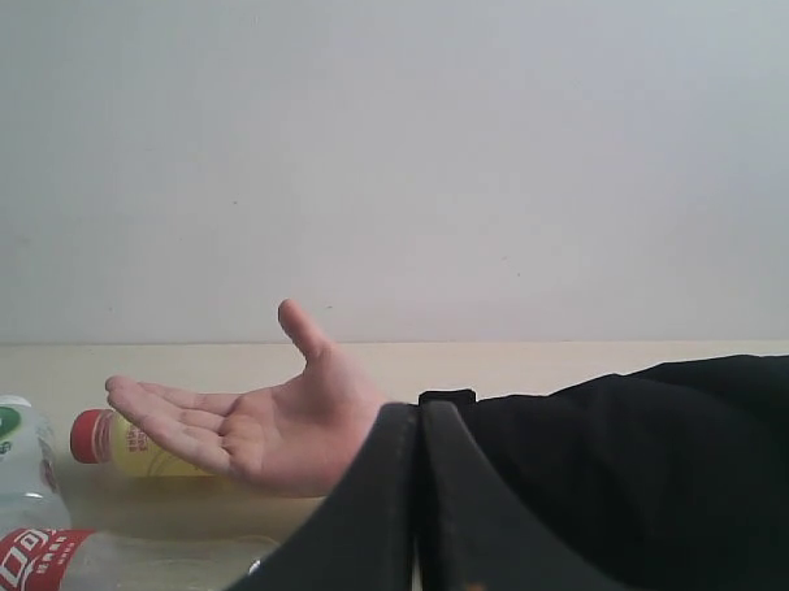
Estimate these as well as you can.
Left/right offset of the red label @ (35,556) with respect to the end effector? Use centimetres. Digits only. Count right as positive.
-19.9
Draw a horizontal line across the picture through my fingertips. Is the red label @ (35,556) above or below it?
below
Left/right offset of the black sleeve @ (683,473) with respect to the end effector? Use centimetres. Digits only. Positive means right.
+11.0
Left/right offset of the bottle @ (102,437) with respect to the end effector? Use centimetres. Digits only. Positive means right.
-22.9
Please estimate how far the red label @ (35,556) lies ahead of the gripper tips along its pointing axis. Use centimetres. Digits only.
17.1
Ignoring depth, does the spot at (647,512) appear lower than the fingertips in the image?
yes
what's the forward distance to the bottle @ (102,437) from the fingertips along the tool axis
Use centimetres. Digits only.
31.1
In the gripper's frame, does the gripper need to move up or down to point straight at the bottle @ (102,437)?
down
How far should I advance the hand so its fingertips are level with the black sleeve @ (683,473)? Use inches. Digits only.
4.5
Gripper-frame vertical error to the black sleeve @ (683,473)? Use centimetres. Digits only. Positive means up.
-9.5
